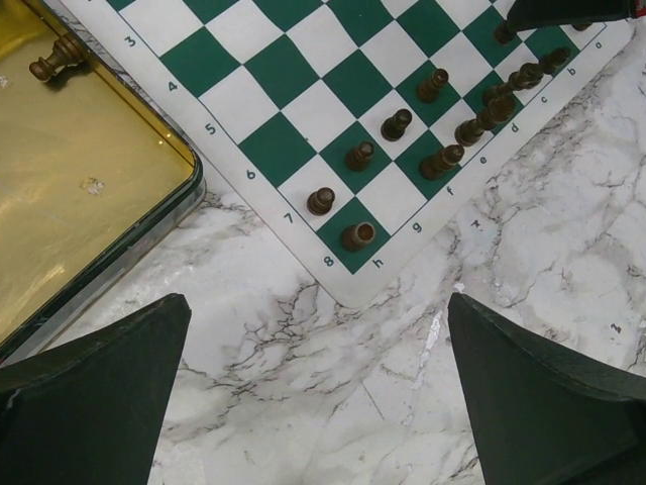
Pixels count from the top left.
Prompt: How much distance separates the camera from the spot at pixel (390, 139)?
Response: 30.0 cm

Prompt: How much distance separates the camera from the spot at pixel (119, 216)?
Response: 26.0 cm

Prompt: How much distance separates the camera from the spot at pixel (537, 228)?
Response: 31.5 cm

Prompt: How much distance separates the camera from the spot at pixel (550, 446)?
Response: 7.7 cm

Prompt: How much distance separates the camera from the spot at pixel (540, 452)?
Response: 8.1 cm

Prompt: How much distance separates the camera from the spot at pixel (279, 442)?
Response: 26.5 cm

